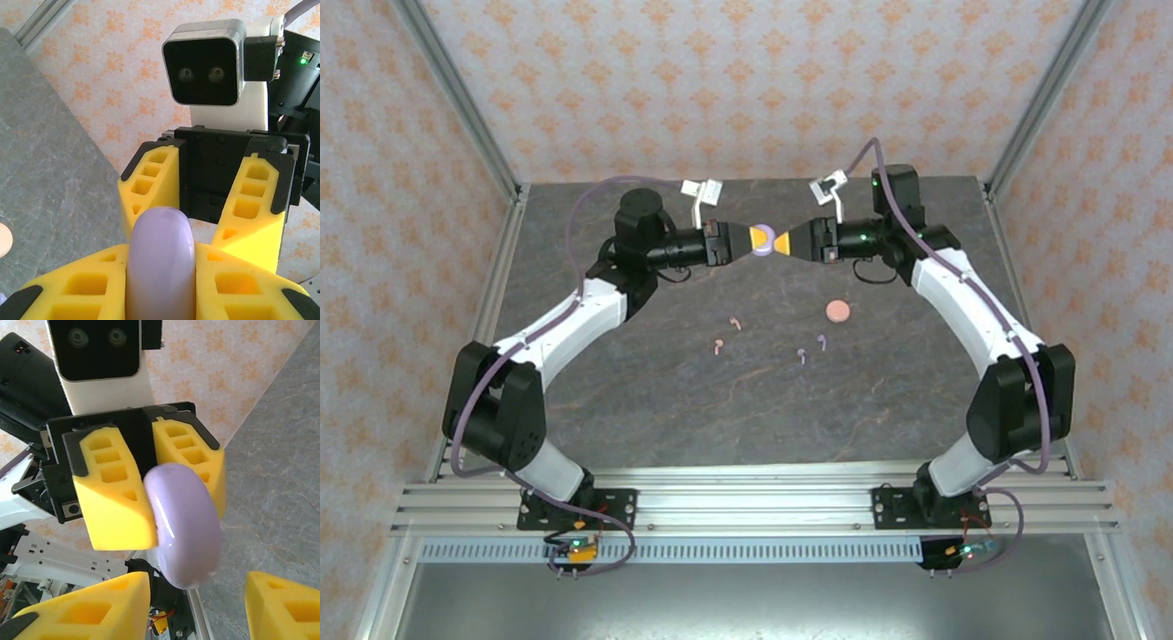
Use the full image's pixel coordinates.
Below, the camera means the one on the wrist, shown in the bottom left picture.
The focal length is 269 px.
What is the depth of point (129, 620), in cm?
7.0
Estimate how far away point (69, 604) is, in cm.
6.8
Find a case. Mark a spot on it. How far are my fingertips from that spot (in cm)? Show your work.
Where the fingertips would meet: pixel (197, 583), depth ≈ 9.3 cm
Case: pixel (183, 522), depth ≈ 8.6 cm
Forward = object depth − fingertip depth = 8.6 − 9.3 = -0.7 cm
Right of the fingertips ≈ -0.4 cm
Down from the fingertips ≈ -2.2 cm
Straight-line distance = √(forward² + right² + down²) = √((-0.7)² + (-0.4)² + (-2.2)²) = 2.3 cm
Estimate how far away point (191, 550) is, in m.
0.086
